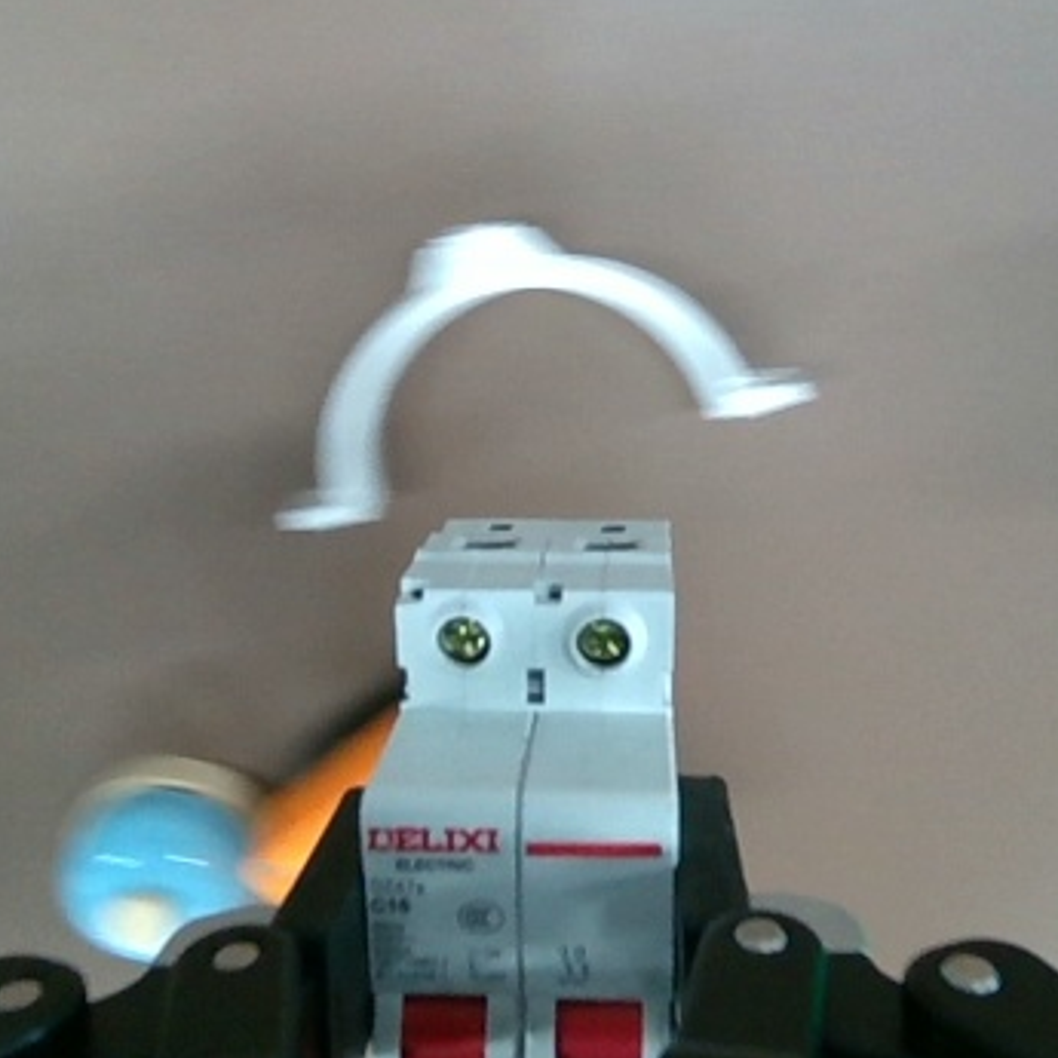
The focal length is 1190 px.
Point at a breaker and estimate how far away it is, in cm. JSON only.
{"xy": [522, 789], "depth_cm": 13.8}
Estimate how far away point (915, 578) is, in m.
0.382
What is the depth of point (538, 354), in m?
0.355
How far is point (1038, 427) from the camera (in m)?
0.368
